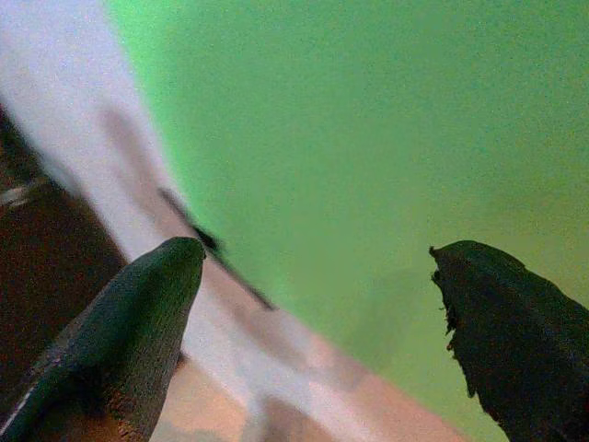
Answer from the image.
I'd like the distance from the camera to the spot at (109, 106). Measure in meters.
0.253 m

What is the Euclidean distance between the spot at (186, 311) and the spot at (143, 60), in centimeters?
14.0 cm

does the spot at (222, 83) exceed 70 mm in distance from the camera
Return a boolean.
true

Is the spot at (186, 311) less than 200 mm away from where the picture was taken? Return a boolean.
true

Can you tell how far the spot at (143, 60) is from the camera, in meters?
0.179 m

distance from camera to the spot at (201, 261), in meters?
0.101 m

